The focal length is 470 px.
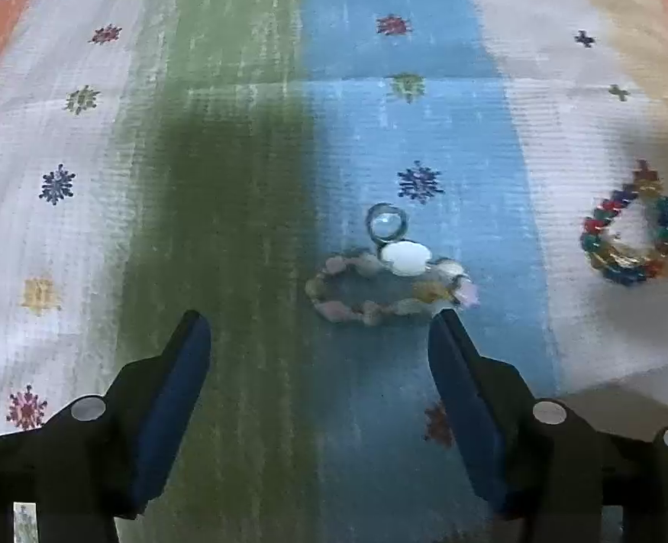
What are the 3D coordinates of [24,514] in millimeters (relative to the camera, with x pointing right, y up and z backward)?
(-137, -117, -159)

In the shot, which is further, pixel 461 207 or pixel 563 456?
pixel 461 207

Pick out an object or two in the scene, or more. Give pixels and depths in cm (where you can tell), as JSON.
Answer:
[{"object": "pale bracelet", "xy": [391, 286]}, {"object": "striped cloth", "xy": [234, 46], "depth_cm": 25.0}]

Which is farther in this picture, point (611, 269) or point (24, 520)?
point (611, 269)

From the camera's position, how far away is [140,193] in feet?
0.707

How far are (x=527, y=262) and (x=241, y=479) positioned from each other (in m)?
0.161

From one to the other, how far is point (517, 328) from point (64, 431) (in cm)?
18.6

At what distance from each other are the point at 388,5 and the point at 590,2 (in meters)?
0.167

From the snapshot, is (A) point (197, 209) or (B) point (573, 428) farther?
(A) point (197, 209)

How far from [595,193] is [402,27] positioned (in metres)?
0.153

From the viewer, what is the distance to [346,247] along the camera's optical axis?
0.212 metres

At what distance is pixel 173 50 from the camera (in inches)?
9.75

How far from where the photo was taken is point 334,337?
0.650ft

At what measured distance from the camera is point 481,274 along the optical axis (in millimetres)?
211

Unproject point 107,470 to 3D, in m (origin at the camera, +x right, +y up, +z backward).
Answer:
(-0.037, -0.035, -0.068)

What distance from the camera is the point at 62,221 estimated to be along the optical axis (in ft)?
0.683

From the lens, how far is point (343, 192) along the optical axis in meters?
0.222

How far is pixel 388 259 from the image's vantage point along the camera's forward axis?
0.211 m
